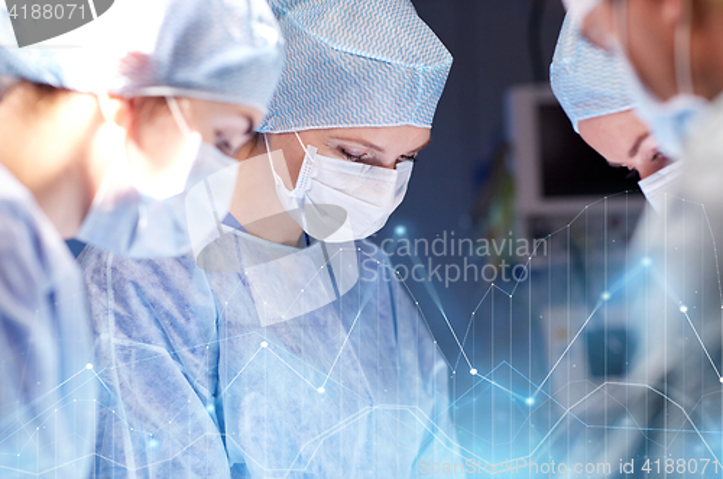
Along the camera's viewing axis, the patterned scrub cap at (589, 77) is 4.1 ft out.
